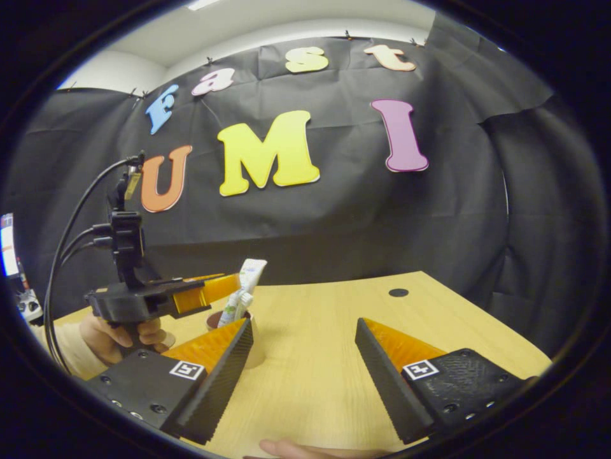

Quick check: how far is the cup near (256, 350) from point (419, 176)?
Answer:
approx. 62.4 centimetres
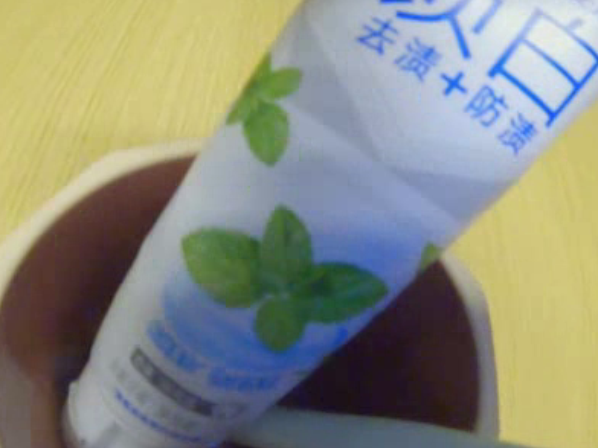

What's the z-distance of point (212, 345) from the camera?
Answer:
approx. 6.0 centimetres
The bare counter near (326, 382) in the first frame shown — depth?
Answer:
approx. 19.7 centimetres
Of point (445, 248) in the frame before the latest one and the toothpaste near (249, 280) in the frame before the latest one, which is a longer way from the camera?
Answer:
point (445, 248) in the frame before the latest one
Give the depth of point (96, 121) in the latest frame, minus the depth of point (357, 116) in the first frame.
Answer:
-37.9 centimetres
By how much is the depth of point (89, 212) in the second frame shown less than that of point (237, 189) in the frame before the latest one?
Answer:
57.1 centimetres
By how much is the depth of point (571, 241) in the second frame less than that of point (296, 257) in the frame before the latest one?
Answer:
38.9 centimetres
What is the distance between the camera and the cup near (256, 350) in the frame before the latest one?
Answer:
approx. 24.5 centimetres
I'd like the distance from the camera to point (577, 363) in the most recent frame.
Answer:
approx. 18.1 centimetres
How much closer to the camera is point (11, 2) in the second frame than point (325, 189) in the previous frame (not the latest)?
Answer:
36.4 centimetres
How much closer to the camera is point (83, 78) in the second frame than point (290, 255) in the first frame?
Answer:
41.1 centimetres
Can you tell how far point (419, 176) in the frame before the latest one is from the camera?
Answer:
approx. 52.0 centimetres
